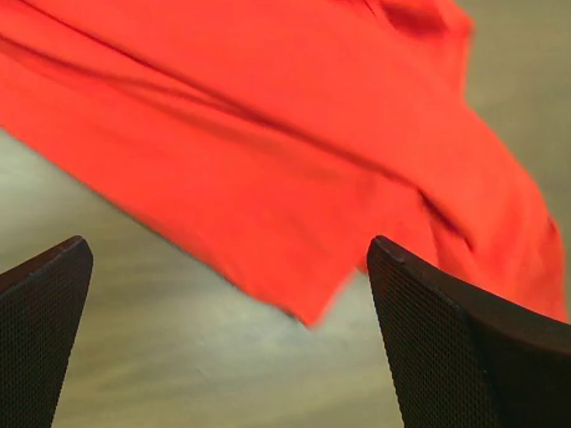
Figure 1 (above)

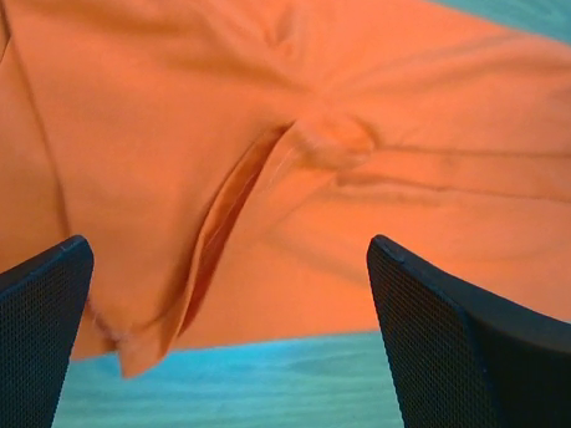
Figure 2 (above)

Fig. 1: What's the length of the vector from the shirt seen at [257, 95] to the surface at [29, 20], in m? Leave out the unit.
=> 0.113
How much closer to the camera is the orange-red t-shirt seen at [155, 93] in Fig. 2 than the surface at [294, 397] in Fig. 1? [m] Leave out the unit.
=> 0.053
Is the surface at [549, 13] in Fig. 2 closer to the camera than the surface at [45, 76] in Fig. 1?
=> No.
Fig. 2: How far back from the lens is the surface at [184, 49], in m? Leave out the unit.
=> 0.238
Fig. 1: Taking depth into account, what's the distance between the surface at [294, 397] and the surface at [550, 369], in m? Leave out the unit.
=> 0.240
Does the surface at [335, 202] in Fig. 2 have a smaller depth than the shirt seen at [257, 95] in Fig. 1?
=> No.
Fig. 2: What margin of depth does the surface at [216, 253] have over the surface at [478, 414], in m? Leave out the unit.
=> 0.173
